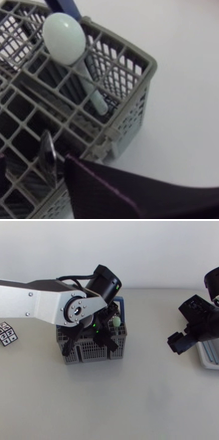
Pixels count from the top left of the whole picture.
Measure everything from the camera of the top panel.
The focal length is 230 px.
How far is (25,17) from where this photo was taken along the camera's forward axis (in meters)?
0.158

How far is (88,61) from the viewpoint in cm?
13.8

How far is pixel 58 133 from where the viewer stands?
12.4 centimetres

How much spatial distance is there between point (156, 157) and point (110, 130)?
12.2 centimetres

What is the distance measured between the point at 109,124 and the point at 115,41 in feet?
0.168

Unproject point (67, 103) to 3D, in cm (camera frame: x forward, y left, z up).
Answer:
(13.0, 2.5, 0.3)

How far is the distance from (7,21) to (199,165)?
0.231 m

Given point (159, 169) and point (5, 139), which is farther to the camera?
point (159, 169)

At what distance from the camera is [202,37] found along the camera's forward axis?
273mm

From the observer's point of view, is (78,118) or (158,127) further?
(158,127)

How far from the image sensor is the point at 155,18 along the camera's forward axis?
0.290 m

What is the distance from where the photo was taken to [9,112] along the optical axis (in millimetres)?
129

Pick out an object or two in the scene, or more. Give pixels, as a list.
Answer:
- slim metal handle (49, 146)

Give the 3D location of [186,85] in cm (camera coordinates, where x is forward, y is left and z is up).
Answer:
(25.3, -9.2, 2.7)

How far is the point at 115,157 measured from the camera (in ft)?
0.718

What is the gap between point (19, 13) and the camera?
16.2 cm

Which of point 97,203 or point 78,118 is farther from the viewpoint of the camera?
point 78,118

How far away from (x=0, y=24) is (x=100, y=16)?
0.174m
